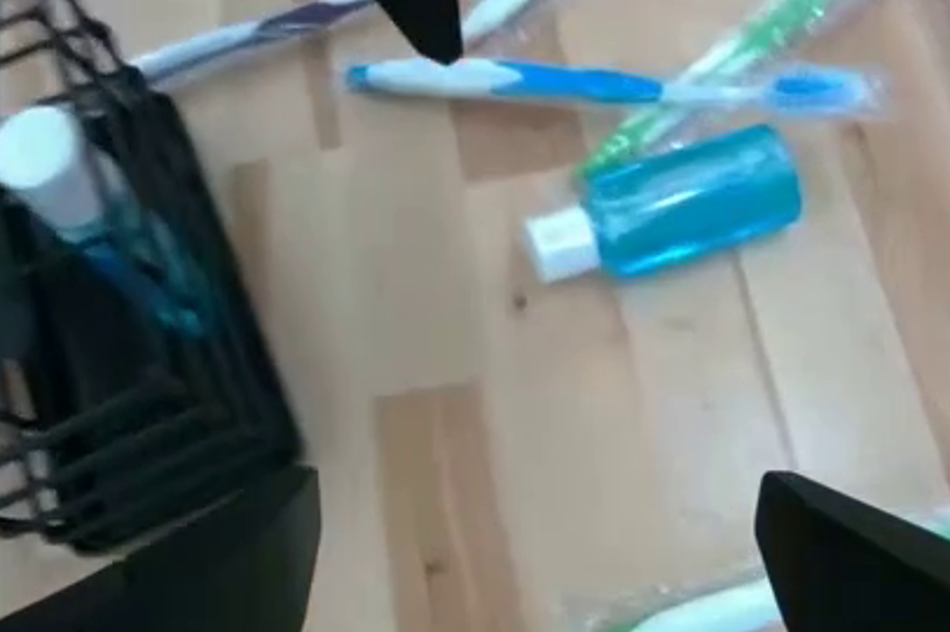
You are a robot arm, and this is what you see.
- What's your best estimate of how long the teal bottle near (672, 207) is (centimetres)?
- about 9.2 cm
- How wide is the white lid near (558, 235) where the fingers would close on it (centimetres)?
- about 2.1 cm
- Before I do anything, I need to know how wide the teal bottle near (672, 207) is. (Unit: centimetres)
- about 3.6 cm
